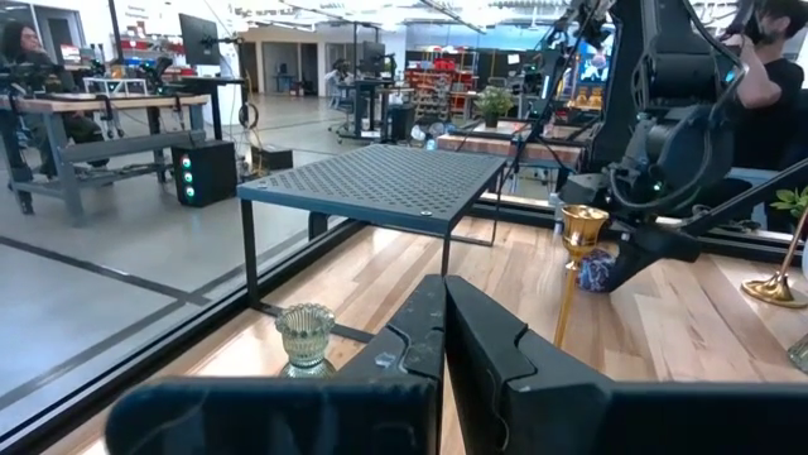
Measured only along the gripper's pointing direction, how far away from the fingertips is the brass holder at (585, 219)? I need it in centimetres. about 17.5 centimetres
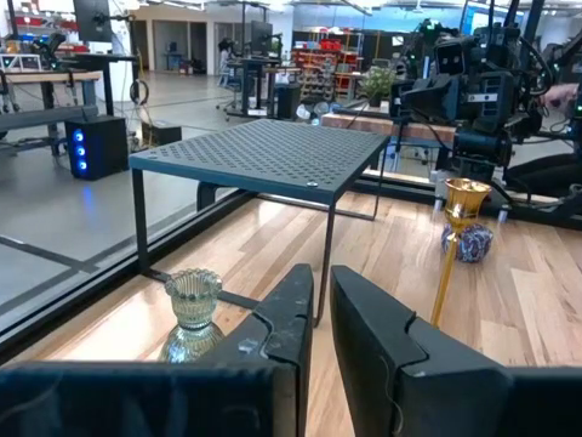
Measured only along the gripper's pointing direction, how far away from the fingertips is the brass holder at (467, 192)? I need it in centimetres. about 17.4 centimetres
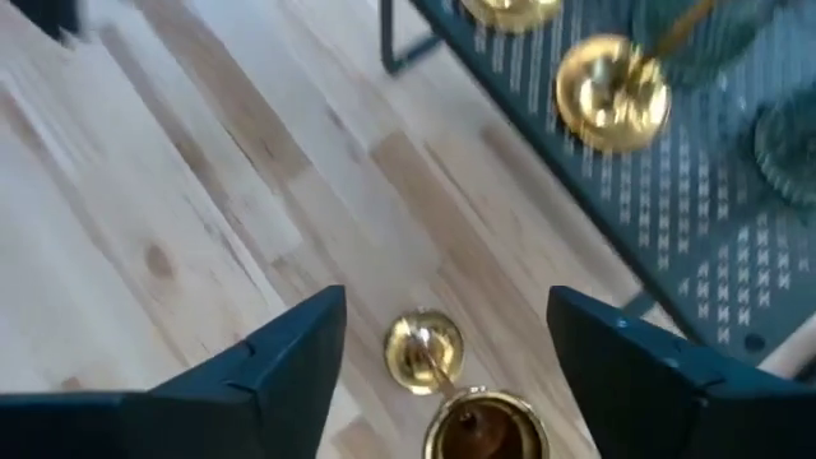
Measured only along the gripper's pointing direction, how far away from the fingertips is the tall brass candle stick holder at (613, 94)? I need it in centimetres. about 14.0 centimetres
